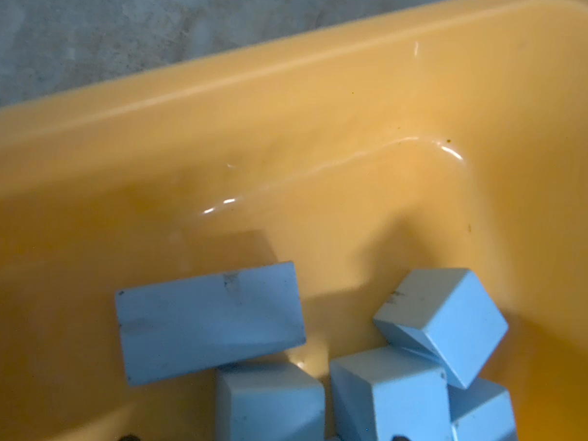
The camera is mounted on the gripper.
<question>Suppose the picture is reflected across a vertical line. Would the blue building block @ <203, 322> then sit to the right or left of the light-blue building block @ <387, 385>?</question>
<answer>right</answer>
<question>If the light-blue building block @ <387, 385> were pushed toward the left edge of the photo, would it get horizontally farther from the blue building block @ <203, 322>?</question>
<answer>no</answer>
